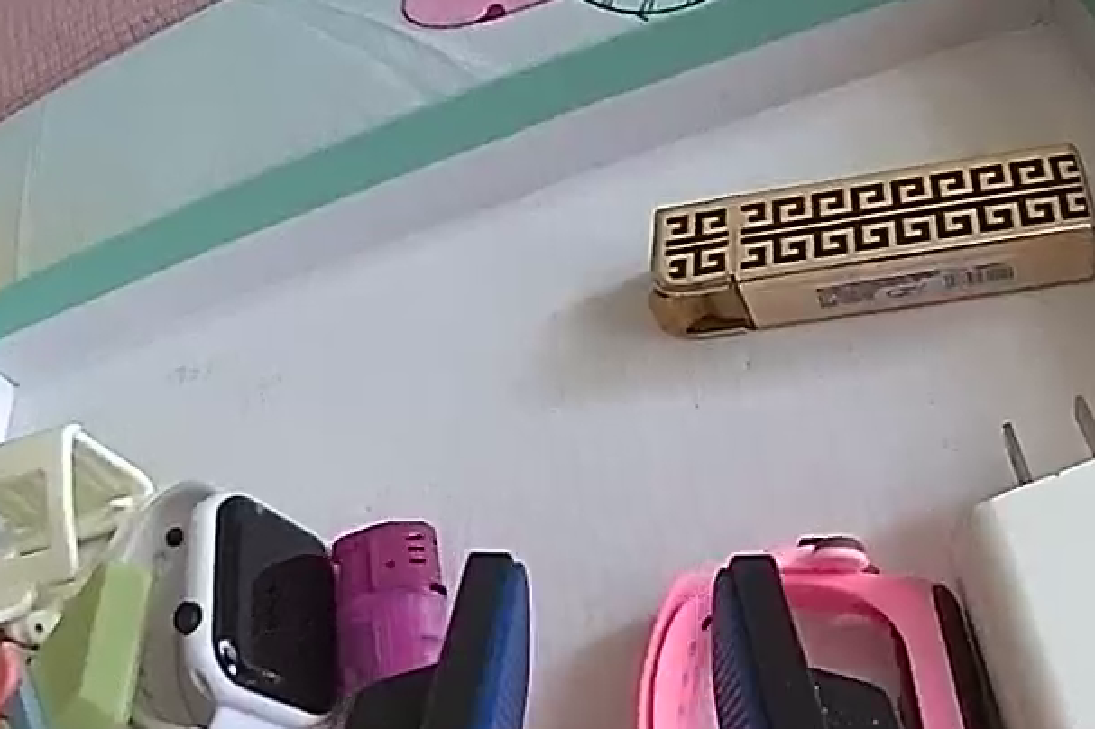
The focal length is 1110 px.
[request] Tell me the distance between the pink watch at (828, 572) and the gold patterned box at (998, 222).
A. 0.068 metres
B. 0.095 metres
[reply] A. 0.068 metres
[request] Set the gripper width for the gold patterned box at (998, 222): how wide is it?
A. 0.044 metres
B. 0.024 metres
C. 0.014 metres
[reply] B. 0.024 metres
